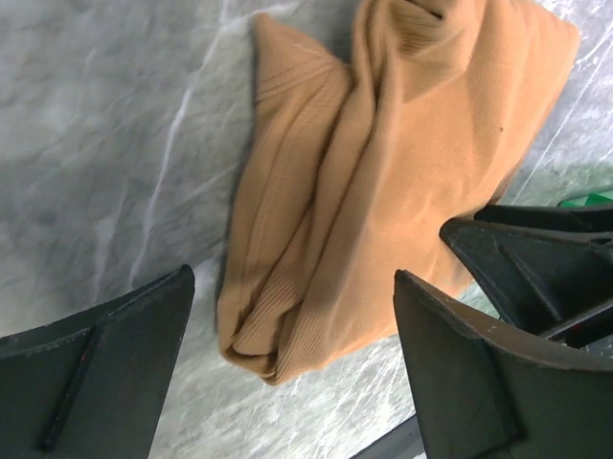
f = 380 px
Estimate the distance from the camera to point (354, 128). 136 mm
Which one is more distant from the lens: point (130, 406) or point (599, 237)? point (599, 237)
If you measured from the camera, would point (600, 343) or point (565, 163) be closer? point (600, 343)
Say the depth of point (66, 49). 97 mm
Looking at this photo, what's the depth of point (376, 408)? 353 mm
I'm wondering how far point (130, 406) is from point (599, 237). 211 mm
